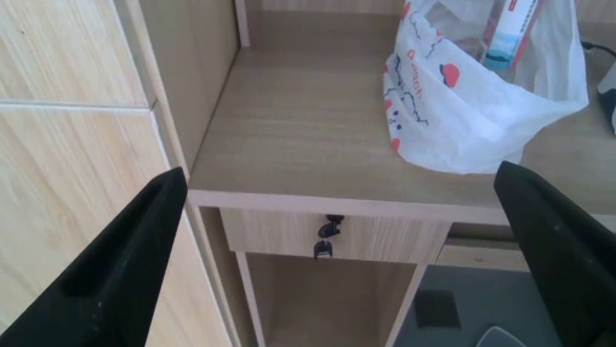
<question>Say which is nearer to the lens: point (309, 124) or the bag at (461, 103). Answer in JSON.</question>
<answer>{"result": "bag at (461, 103)"}</answer>
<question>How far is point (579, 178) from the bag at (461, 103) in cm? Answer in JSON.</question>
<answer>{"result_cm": 18.7}</answer>
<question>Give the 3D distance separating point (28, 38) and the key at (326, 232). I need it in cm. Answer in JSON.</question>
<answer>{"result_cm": 34.4}</answer>
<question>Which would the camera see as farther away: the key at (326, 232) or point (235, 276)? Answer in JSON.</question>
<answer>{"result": "point (235, 276)"}</answer>
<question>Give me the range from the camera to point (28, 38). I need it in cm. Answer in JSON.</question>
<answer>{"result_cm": 33.1}</answer>
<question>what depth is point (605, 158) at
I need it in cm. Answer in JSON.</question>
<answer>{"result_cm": 50.0}</answer>
